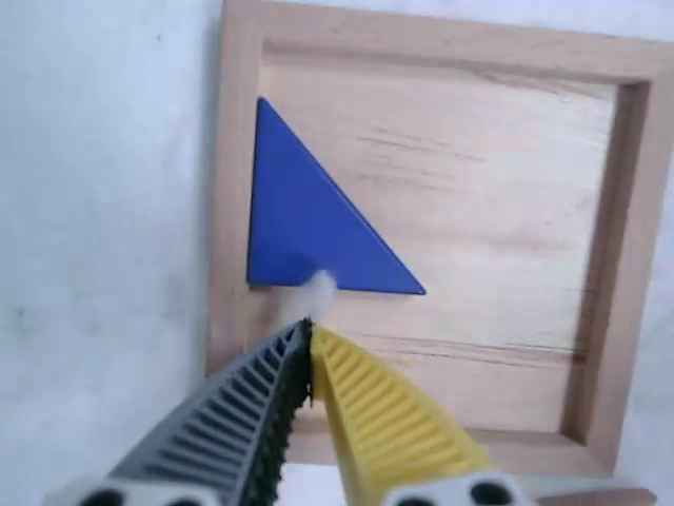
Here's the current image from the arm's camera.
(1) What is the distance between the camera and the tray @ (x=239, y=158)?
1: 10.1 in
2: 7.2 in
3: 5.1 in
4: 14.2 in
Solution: 3: 5.1 in
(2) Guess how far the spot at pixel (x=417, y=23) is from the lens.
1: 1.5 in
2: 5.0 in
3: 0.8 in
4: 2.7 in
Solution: 2: 5.0 in
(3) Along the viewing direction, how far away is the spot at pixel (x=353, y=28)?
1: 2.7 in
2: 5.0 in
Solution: 2: 5.0 in
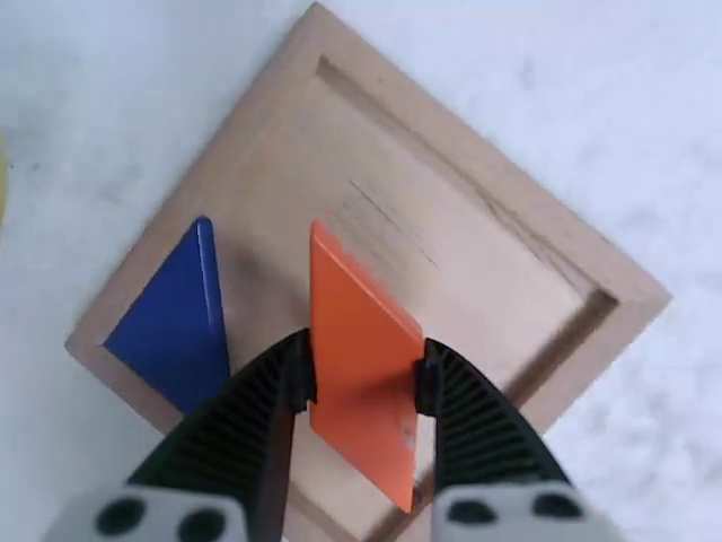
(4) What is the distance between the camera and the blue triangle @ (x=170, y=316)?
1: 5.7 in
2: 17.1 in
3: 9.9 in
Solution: 1: 5.7 in
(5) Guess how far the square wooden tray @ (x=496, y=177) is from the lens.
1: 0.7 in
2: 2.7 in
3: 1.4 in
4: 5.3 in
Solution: 4: 5.3 in
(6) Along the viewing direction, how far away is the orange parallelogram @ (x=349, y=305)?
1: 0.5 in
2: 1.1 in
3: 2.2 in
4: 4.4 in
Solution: 4: 4.4 in
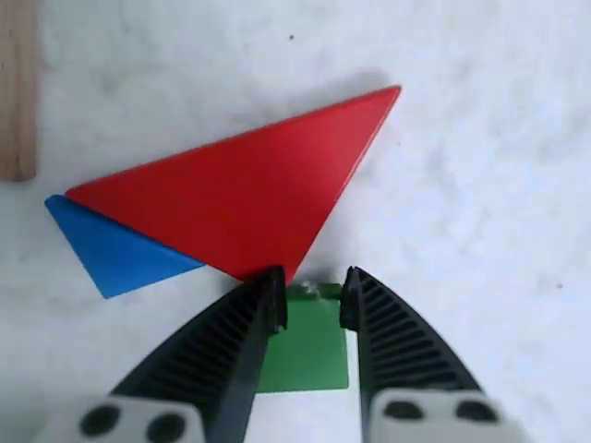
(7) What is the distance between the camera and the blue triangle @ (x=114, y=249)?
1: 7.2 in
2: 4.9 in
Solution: 2: 4.9 in
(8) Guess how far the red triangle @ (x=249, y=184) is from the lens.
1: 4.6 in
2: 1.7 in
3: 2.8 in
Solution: 1: 4.6 in
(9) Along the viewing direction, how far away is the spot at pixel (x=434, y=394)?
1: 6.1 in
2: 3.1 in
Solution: 2: 3.1 in
